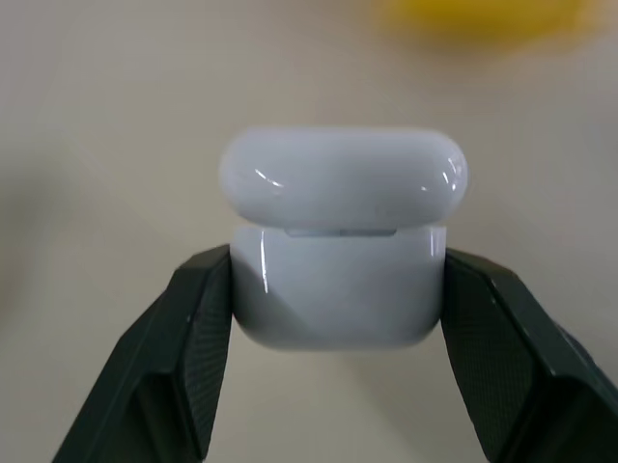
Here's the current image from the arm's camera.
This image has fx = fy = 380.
Find the distance between pixel (238,271) and the camera.
Answer: It's about 8.7 cm away.
For this image, determine the depth of the white case located at (338,242).
Answer: The camera is 8.3 cm from the white case located at (338,242).
In this picture, how far from the camera is pixel (284,181)?
Answer: Close to 7.5 cm.
depth of pixel (238,183)
Answer: 7.6 cm from the camera.
i need the depth for pixel (291,244)
Answer: Roughly 8.4 cm.
Pixel (167,340) — depth?
Answer: Estimated at 6.3 cm.
how far away is pixel (186,332) from the camera in this shot
Answer: It's 6.4 cm away.
